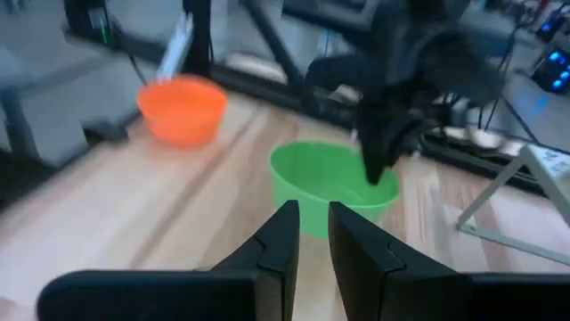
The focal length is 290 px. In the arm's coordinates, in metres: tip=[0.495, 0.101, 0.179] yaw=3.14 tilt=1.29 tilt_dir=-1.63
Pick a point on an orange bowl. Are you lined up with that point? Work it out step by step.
Orange bowl: pixel (181, 102)
Where the gripper would land if it went straight down: below the picture
Offset right in the picture ~ -0.147 m
Offset up in the picture ~ 0.323 m
Picture right, in the arm's axes = (cos(yaw), sin(yaw)) = (cos(3.14), sin(3.14)) = (-1.000, 0.002)
Picture up, in the arm's axes = (-sin(yaw), cos(yaw)) = (-0.002, -1.000)
Move = offset right * picture right + offset up * picture up = -0.147 * (-1.000, 0.002) + 0.323 * (-0.002, -1.000) = (0.146, -0.323) m
New position = tip + move = (0.495, 0.101) + (0.146, -0.323) = (0.641, -0.222) m
Length of the move = sqrt(0.146**2 + (-0.323)**2) = 0.354 m
Lined up (within 0.02 m)? 0.354 >= 0.02, so no
